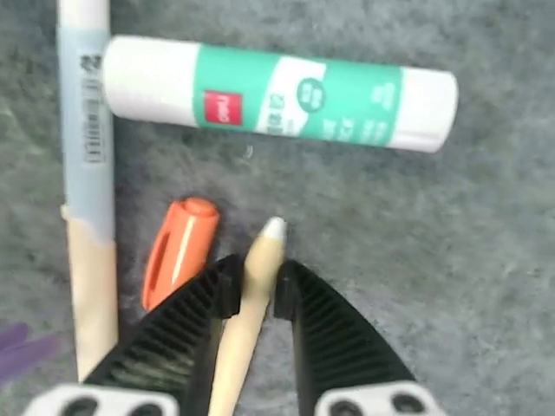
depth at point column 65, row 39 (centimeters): 9.7
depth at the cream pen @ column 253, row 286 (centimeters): 11.6
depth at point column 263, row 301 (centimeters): 11.9
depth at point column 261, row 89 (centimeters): 9.1
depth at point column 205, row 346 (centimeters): 9.1
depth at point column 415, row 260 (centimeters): 12.0
